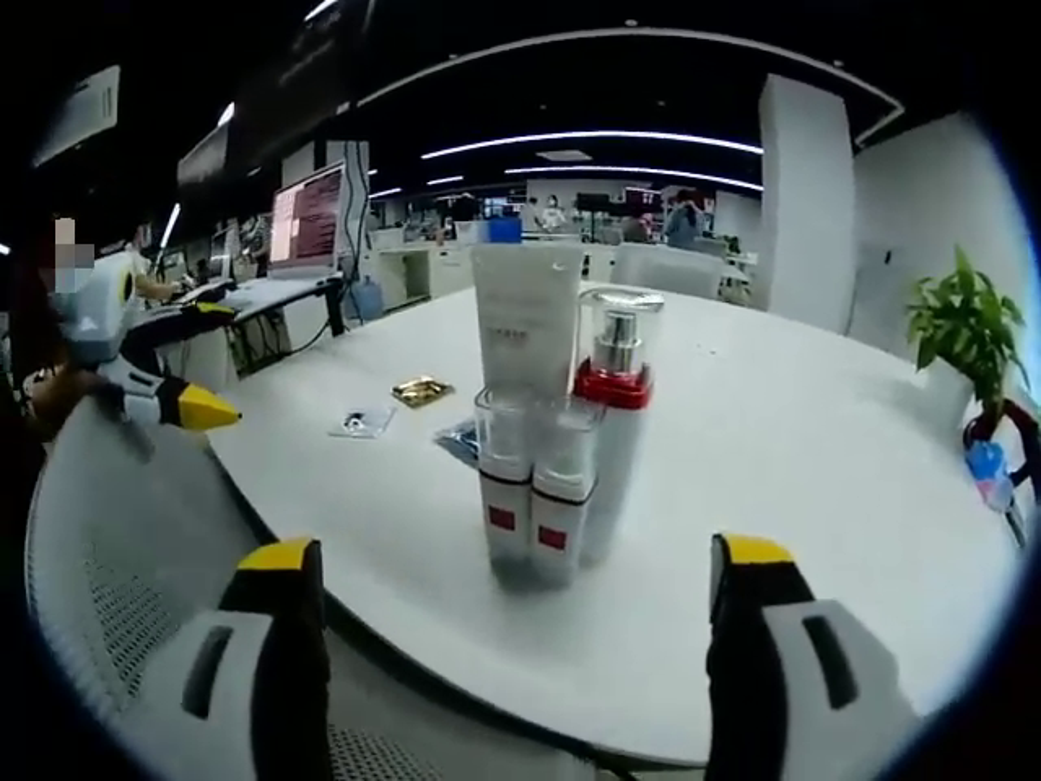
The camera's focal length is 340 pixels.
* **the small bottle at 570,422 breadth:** 3.0 centimeters
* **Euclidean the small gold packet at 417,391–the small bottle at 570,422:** 31.5 centimeters
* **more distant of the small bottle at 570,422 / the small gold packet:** the small gold packet
